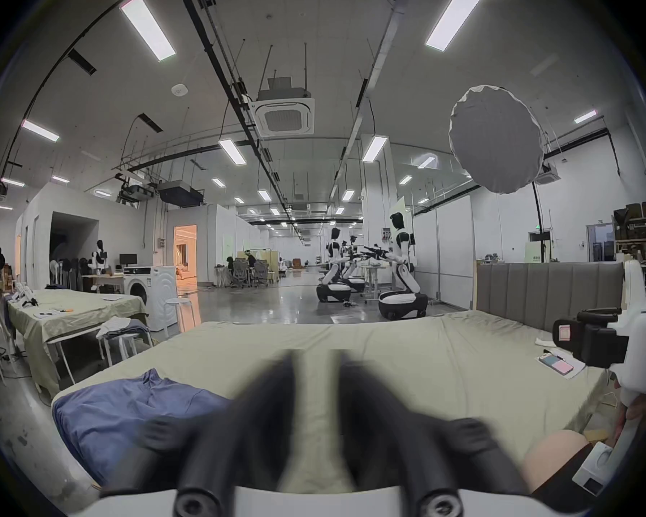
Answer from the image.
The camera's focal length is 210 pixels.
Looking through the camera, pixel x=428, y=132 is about 5.9 m away.
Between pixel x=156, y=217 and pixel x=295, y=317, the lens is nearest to pixel x=295, y=317.
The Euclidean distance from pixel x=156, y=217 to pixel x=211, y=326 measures 7.7 m.
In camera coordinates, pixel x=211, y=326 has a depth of 1.2 m.
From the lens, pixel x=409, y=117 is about 5.2 m away.
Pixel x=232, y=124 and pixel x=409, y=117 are 5.6 m apart.
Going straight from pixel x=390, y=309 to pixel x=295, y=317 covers 1.5 m.
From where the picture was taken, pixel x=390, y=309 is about 2.8 m away.
